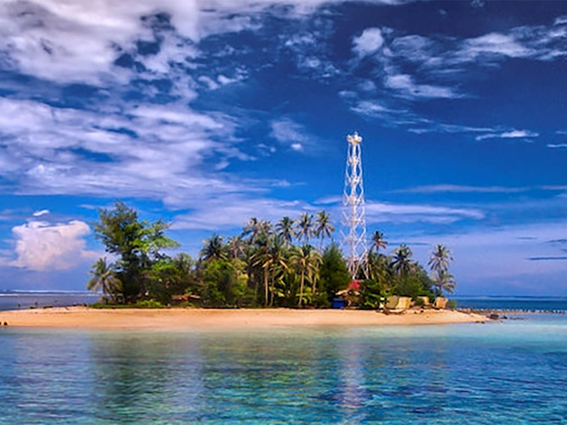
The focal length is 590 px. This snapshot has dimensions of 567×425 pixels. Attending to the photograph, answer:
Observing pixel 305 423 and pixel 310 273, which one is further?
pixel 310 273

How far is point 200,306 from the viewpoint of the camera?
70.3m

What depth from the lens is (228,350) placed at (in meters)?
32.6

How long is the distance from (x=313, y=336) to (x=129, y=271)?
116 ft

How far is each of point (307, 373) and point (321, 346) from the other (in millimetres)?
11313

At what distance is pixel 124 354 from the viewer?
30.8 meters

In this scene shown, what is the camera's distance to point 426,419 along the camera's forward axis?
17.5 m

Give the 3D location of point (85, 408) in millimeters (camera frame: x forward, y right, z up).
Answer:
(17923, -6117, -6048)

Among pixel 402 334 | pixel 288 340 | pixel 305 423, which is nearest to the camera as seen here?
pixel 305 423

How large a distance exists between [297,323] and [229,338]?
54.4ft

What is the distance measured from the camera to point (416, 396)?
2085 cm

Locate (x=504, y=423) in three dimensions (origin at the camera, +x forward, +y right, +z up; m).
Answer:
(17.48, 6.54, -6.24)

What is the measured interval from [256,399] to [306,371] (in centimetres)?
646

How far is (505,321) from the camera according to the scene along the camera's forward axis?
75.7 meters

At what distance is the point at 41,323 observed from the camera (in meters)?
50.8

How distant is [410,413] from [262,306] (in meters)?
54.4

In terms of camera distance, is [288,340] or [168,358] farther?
[288,340]

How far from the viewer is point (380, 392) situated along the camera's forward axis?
21304 mm

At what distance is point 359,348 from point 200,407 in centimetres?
1829

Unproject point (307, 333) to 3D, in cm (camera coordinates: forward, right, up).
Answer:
(4546, 189, -943)

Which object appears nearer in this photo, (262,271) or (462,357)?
(462,357)

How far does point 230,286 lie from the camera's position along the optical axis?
70119 mm

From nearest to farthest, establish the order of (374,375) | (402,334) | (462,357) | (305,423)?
(305,423), (374,375), (462,357), (402,334)
